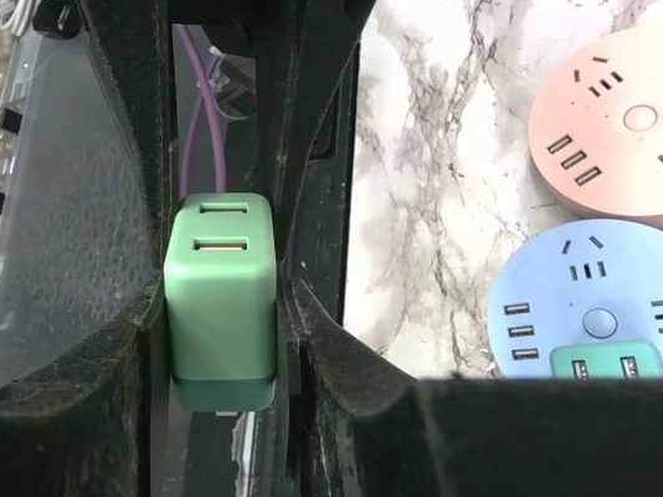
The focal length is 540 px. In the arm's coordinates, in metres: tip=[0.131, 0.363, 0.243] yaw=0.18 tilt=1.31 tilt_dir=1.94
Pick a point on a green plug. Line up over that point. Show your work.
Green plug: at (217, 271)
Going straight down, the gripper lands at: (228, 285)
Offset right in the image: about 0.016 m (measured parallel to the ground, though from here the point appears left of the landing spot)
Offset up in the image: about -0.005 m (measured parallel to the ground, though from here the point appears above the landing spot)
Image right, in the arm's axes = (cos(yaw), sin(yaw)) = (cos(0.18), sin(0.18)) = (0.984, 0.179)
Image up, in the arm's axes = (-sin(yaw), cos(yaw)) = (-0.179, 0.984)
Move = offset right * image right + offset up * image up = 0.016 * (0.984, 0.179) + (-0.005) * (-0.179, 0.984) = (0.017, -0.002) m
Target = tip + move = (0.131, 0.363) + (0.017, -0.002) = (0.148, 0.361) m
Distance to move = sqrt(0.017^2 + (-0.002)^2) = 0.017 m
Lined up to begin with (within 0.02 m)? 0.017 < 0.02, so yes
